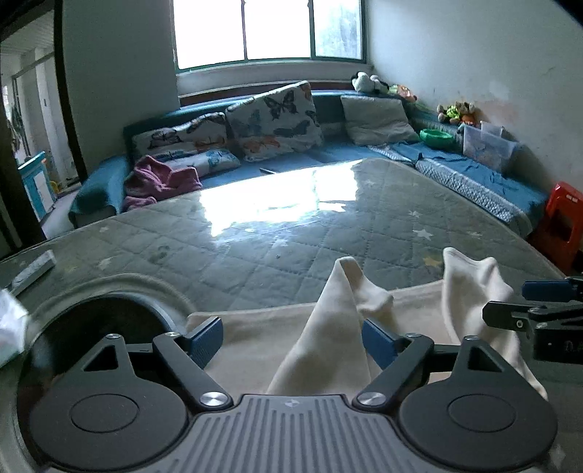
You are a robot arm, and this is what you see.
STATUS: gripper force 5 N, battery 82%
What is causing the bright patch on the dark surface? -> Light reflecting off it
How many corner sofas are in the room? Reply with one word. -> One
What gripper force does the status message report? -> 5 N
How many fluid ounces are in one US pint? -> 16 fluid ounces
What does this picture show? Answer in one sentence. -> A black gripper reaches over a cream garment lying on a dark grey surface, with a blue corner sofa, cushions and a window behind it.
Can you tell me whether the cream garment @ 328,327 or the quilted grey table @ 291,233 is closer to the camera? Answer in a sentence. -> The cream garment is in front.
